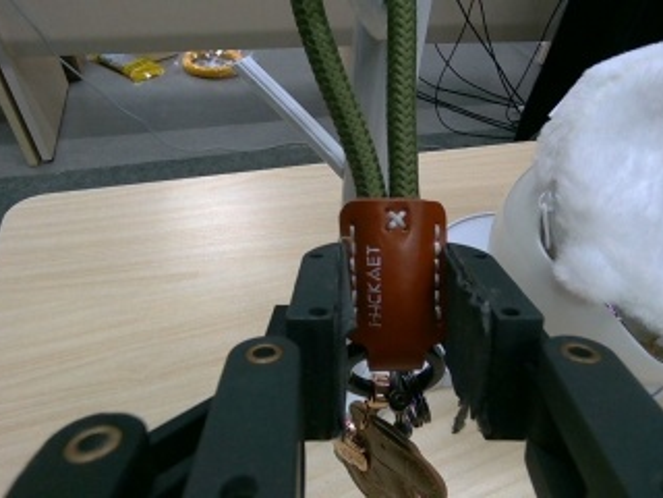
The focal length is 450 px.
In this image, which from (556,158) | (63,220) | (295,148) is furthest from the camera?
(295,148)

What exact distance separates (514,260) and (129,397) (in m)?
0.210

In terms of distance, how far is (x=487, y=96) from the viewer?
1.796m

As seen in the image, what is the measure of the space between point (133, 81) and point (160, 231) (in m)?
1.701

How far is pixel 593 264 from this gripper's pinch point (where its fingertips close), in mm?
114

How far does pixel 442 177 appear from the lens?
40.2cm

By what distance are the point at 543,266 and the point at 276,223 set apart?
0.667 feet

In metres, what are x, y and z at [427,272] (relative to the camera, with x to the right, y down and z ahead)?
(0.021, 0.005, 0.096)

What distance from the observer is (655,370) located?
0.192 m

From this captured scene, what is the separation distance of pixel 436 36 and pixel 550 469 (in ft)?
5.450

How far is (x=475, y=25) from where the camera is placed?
1509 millimetres

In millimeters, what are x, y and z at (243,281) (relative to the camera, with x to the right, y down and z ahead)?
(-58, 21, 301)

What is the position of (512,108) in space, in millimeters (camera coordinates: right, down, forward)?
(727, -561, 1758)

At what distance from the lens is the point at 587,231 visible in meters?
0.182

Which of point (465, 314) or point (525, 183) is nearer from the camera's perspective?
point (465, 314)

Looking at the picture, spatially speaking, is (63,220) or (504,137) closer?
(63,220)

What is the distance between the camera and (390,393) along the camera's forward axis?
0.316ft

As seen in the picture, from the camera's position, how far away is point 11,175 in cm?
134.7

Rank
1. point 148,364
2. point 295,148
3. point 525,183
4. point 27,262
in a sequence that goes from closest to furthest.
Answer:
1. point 525,183
2. point 148,364
3. point 27,262
4. point 295,148

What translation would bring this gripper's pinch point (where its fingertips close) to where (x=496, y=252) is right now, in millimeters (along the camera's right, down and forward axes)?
(73, -6, 125)

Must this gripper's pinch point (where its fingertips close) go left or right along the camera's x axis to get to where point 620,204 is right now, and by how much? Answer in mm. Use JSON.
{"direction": "right", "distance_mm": 105}

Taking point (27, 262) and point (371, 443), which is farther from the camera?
point (27, 262)

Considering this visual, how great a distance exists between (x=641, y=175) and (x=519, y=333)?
0.160 m

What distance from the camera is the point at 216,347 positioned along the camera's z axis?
264 millimetres

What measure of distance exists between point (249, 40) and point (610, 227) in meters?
1.332

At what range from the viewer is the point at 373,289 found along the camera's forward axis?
95mm

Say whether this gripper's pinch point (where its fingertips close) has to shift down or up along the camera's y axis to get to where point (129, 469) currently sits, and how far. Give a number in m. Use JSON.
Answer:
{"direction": "down", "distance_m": 0.019}
